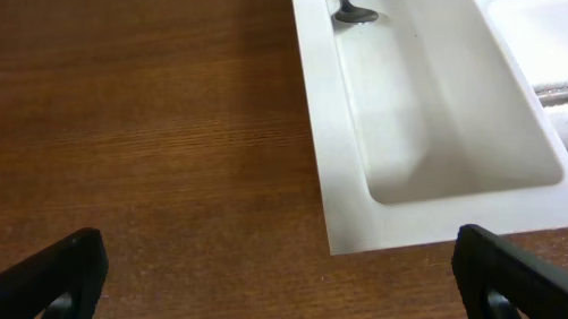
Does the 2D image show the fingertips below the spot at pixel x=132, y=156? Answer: yes
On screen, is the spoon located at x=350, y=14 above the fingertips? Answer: yes
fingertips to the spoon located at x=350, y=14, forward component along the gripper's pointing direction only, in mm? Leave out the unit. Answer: 184
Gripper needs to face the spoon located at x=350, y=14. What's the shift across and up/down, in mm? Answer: right: 46, up: 25
